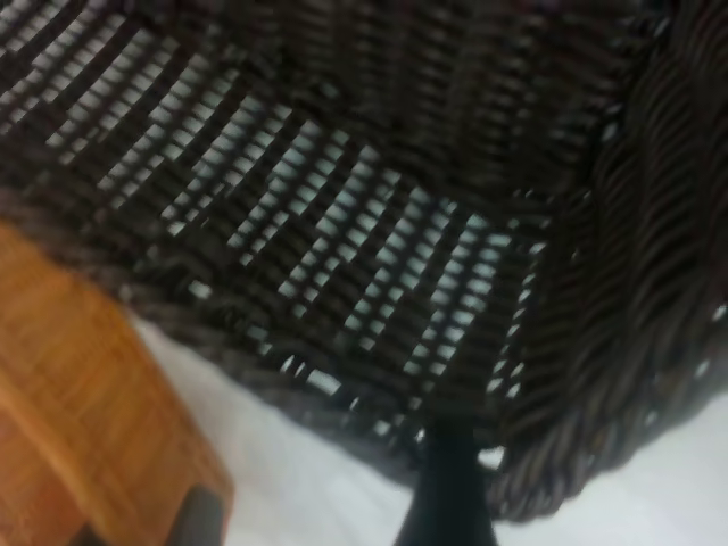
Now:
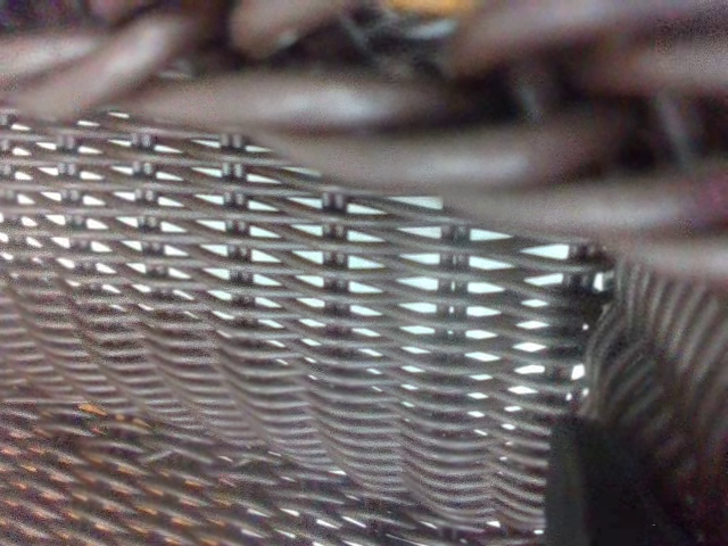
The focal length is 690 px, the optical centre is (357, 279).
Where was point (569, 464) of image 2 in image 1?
on the gripper
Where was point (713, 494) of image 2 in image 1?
on the gripper
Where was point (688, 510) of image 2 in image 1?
on the gripper
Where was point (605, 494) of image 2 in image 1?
on the gripper
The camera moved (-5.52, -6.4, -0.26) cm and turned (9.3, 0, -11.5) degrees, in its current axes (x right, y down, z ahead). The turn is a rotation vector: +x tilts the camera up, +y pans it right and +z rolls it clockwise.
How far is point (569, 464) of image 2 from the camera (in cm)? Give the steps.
Match in image 1: it moves with the camera, so can't triangulate
Estimated depth ≈ 10.7 cm
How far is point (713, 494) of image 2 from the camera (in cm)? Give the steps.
Match in image 1: it moves with the camera, so can't triangulate
Estimated depth ≈ 10.4 cm
